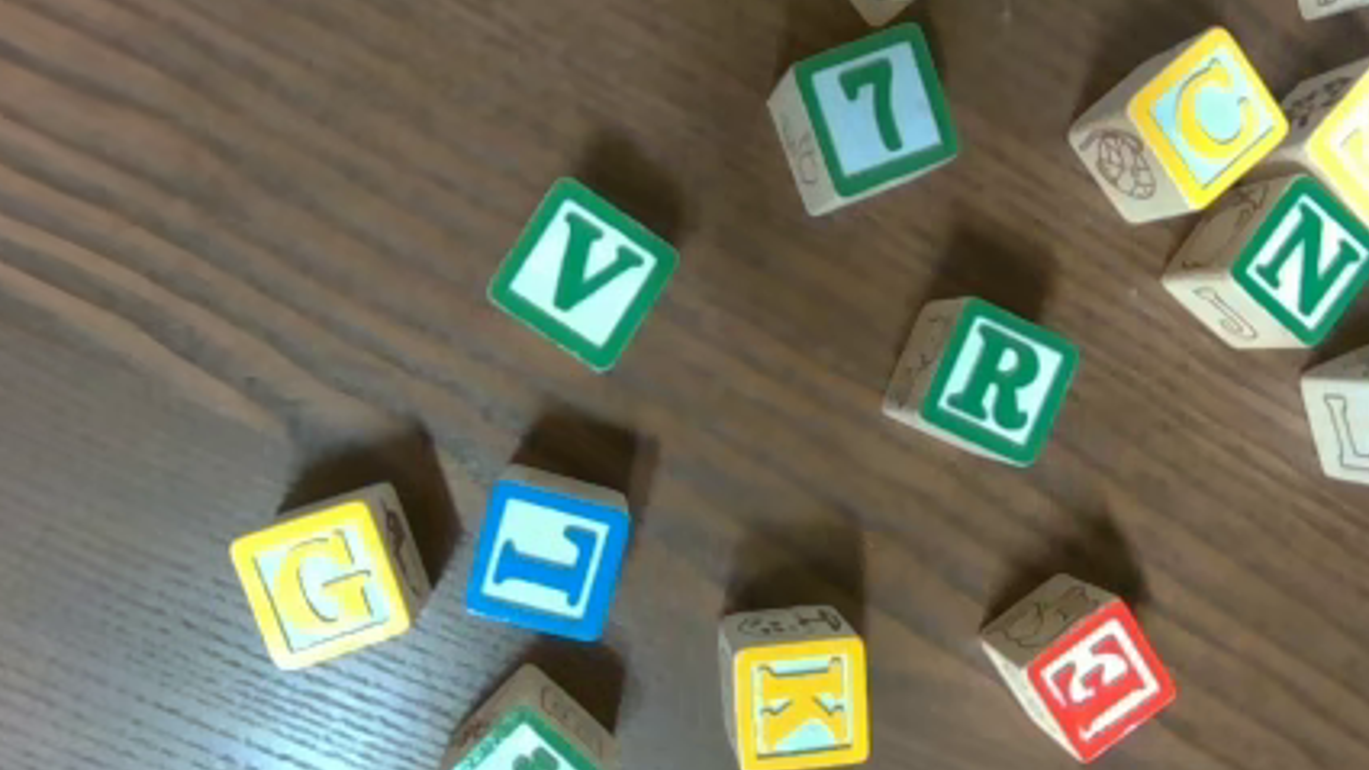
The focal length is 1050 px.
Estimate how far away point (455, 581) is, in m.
0.254
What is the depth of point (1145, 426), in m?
0.272
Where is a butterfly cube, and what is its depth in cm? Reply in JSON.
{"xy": [858, 104], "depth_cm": 22.1}
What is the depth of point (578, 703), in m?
0.255
